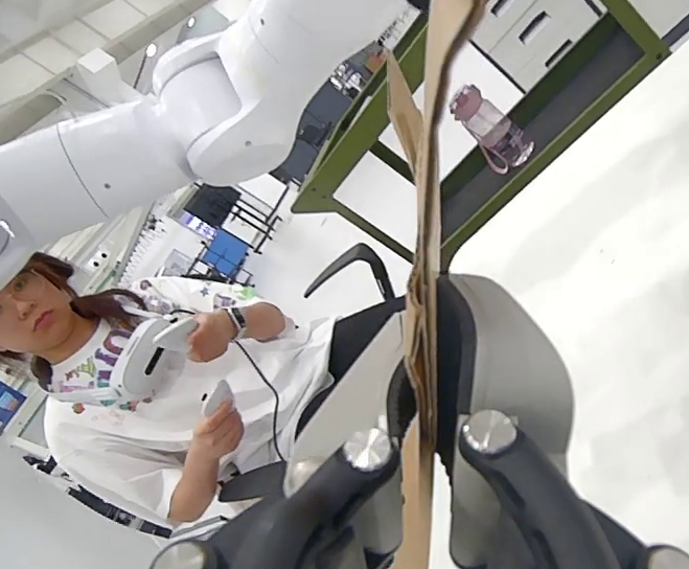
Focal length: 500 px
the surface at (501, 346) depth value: 9.4 cm.
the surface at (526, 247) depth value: 52.5 cm.
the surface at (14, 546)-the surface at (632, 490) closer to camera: The surface at (632, 490).
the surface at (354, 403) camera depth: 10.1 cm.
